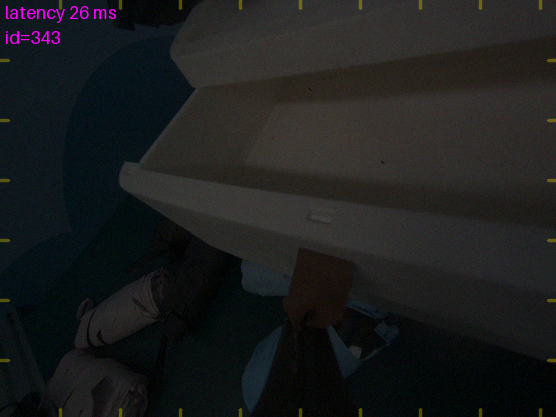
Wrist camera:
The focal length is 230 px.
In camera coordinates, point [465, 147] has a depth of 4.8 inches.
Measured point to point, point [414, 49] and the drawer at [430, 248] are 2.6 inches apart.
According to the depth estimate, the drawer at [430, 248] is 2.4 inches from the camera.
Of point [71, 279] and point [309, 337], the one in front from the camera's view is point [309, 337].
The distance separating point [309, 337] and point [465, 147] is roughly 4.9 inches.
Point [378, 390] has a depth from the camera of 8.8 inches.
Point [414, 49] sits 3.1 inches from the camera.
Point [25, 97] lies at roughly 18.3 inches from the camera.
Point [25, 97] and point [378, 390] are 28.2 inches apart.
